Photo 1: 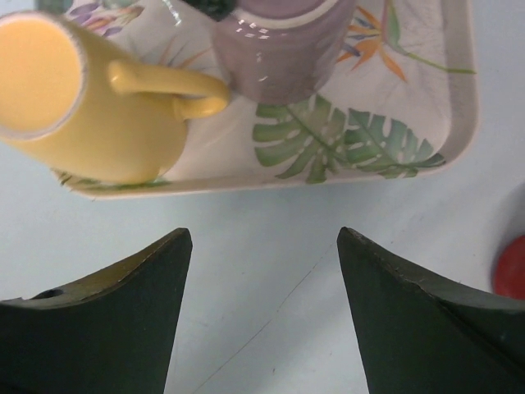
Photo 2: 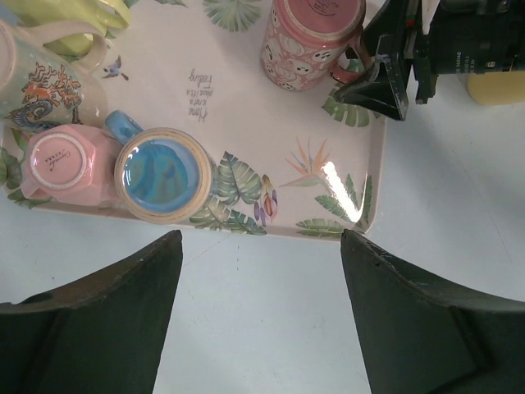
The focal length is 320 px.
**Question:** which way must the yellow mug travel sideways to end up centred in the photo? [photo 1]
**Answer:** Right

